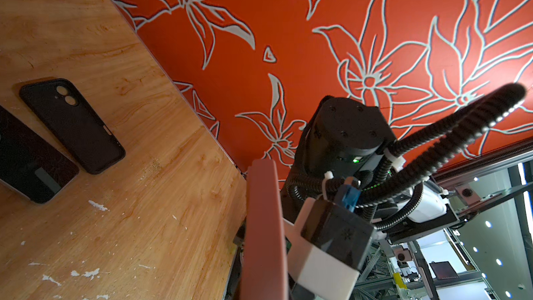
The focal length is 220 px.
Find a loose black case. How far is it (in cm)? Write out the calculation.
Pixel: (70, 124)
Opposite edges: (55, 137), (90, 106)
Size in the image = sqrt((90 - 55)^2 + (137 - 106)^2) = 47 px
True size: about 7.7 cm
Depth = focal length * true size / size in the image = 220 * 7.7 / 47 = 36.0 cm
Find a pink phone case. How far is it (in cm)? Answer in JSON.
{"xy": [264, 262], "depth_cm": 6.4}
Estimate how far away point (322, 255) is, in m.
0.11
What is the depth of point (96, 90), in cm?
41.9
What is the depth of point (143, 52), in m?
0.57
